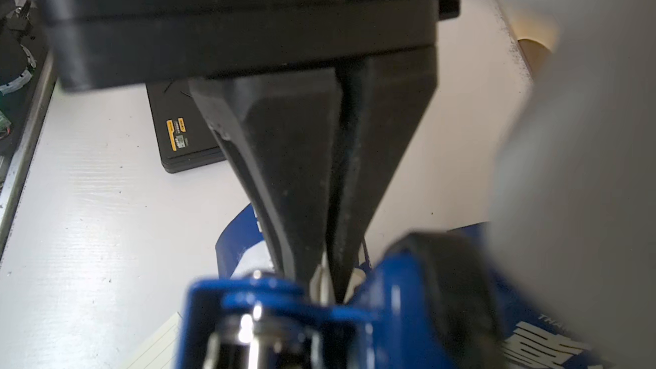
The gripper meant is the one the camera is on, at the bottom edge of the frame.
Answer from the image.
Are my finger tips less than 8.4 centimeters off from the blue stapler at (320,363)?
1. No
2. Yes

2. Yes

